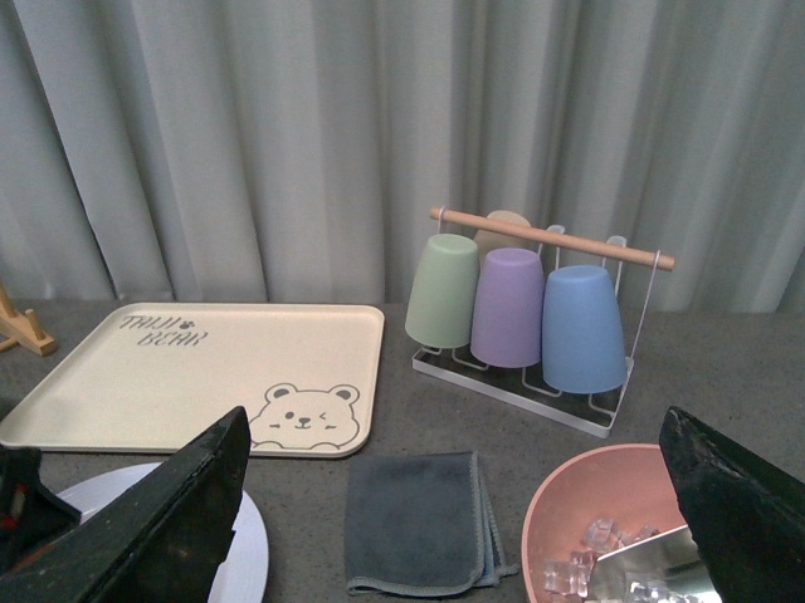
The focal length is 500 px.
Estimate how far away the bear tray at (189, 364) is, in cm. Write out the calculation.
True size ≈ 38.8 cm
Edges: (46, 375), (375, 382)
Size in pixels = sqrt((375 - 46)^2 + (382 - 375)^2) = 329 px
Distance from the camera = focal length * true size / size in pixels = 500 * 38.8 / 329 = 59.0 cm
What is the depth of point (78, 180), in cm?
64.7
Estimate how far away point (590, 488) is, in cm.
36.7
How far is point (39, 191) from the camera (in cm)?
66.7
